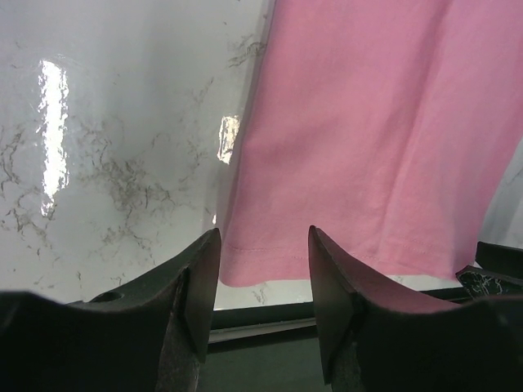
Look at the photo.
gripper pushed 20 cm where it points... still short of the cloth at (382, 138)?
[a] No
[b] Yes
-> a
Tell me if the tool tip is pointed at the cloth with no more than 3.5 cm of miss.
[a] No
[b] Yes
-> a
